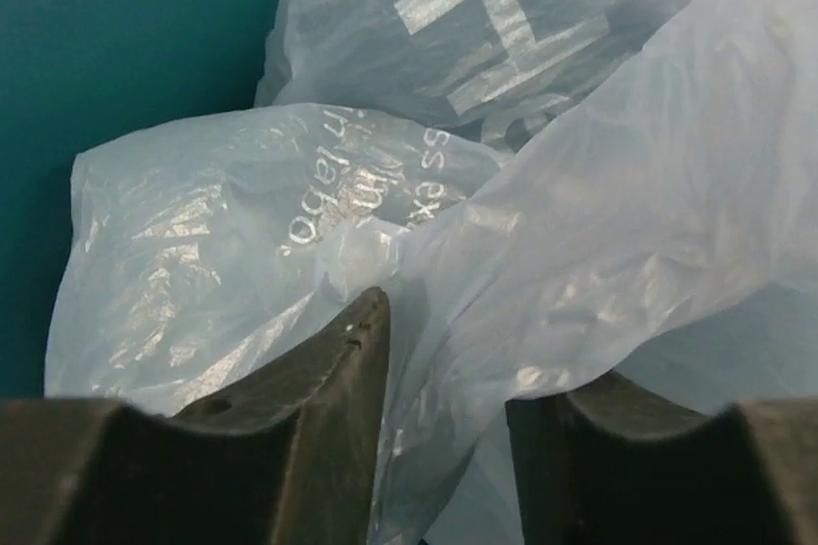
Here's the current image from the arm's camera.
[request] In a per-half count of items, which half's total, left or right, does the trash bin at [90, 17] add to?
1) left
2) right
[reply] 1
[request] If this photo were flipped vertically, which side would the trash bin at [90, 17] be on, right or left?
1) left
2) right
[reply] 1
